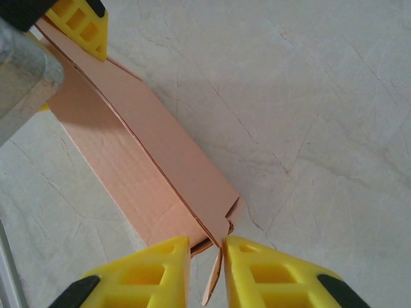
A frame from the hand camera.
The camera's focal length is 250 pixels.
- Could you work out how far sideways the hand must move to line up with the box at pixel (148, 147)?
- Left 2.5 cm
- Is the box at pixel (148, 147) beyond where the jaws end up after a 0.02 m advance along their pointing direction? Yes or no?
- Yes
